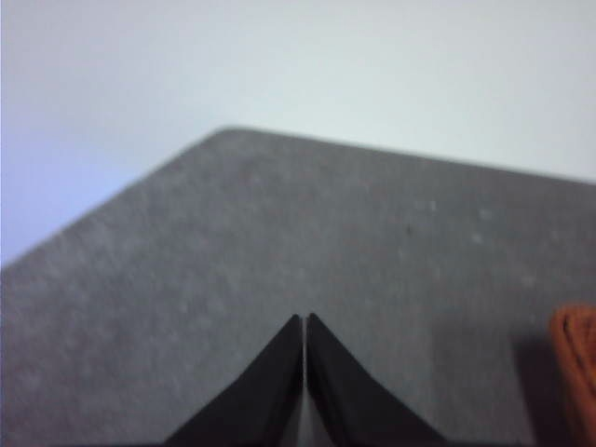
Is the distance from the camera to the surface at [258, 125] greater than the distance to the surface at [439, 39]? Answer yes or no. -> yes
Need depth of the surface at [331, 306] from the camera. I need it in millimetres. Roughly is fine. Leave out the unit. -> 365
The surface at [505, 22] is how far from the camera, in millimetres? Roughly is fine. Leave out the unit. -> 631
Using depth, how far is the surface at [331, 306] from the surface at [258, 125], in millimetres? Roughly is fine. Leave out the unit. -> 503
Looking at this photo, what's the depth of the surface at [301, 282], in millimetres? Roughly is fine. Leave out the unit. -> 391
